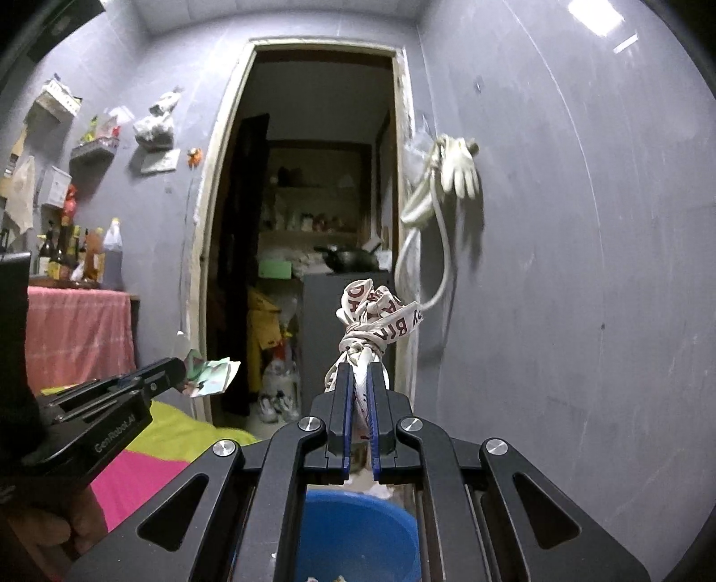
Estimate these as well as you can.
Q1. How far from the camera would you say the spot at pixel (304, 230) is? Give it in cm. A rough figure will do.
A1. 211 centimeters

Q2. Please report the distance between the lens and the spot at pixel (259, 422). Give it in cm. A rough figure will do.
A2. 142 centimeters

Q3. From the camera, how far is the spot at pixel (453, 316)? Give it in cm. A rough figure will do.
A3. 82 centimeters

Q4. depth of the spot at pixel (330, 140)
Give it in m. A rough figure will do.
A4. 2.10 meters

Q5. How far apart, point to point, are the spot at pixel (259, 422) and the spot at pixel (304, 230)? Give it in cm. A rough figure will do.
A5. 144 centimeters

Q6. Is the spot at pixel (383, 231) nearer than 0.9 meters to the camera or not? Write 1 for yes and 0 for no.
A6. 0

